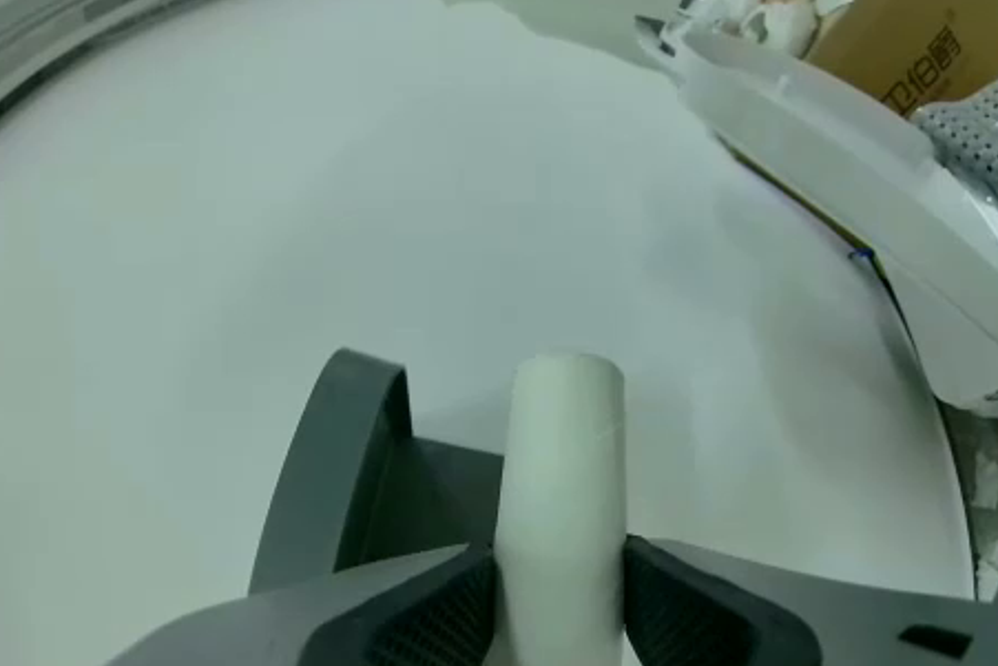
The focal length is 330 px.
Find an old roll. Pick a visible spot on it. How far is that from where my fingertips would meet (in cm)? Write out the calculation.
Where the fingertips would meet: at (563, 530), depth ≈ 11.0 cm
Old roll: at (563, 518), depth ≈ 9.0 cm
Ahead = object depth − fingertip depth = 9.0 − 11.0 = -2.0 cm
Right of the fingertips ≈ -0.2 cm
Down from the fingertips ≈ -1.3 cm
Distance = √(ahead² + right² + down²) = √((-2.0)² + (-0.2)² + (-1.3)²) = 2.4 cm
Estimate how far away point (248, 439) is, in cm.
14.4
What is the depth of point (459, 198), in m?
0.281
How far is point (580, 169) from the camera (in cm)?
36.0
